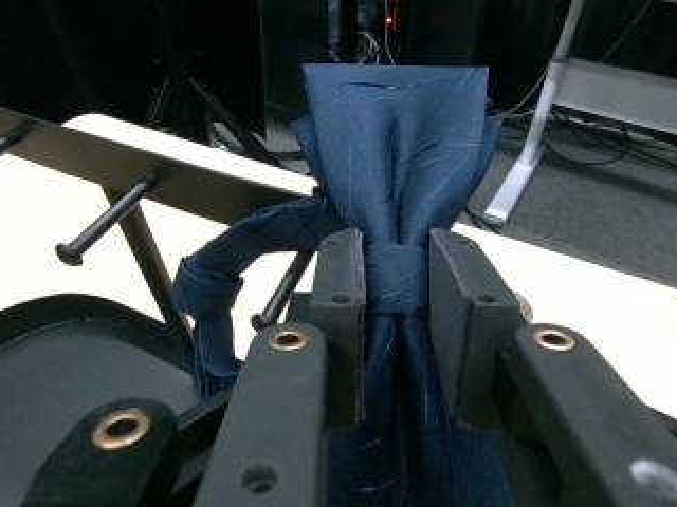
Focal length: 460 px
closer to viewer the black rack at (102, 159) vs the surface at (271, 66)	black rack at (102, 159)
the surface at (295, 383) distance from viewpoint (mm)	63
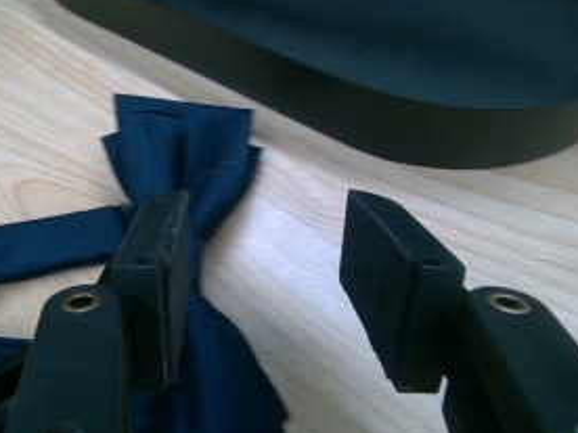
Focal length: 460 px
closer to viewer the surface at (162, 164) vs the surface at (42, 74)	surface at (162, 164)
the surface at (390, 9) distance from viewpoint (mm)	205
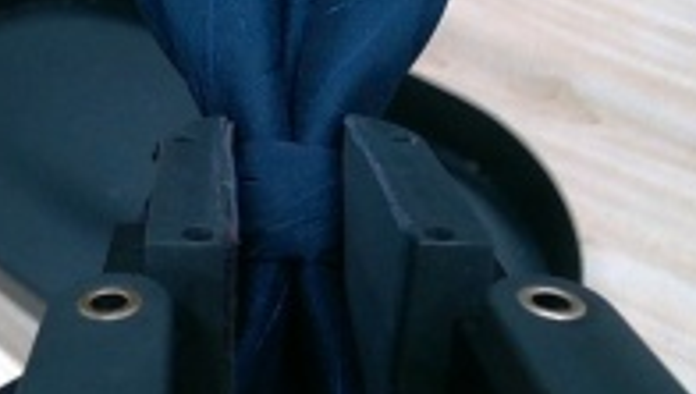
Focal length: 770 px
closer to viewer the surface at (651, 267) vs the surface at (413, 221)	surface at (413, 221)
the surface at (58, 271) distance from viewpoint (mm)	266
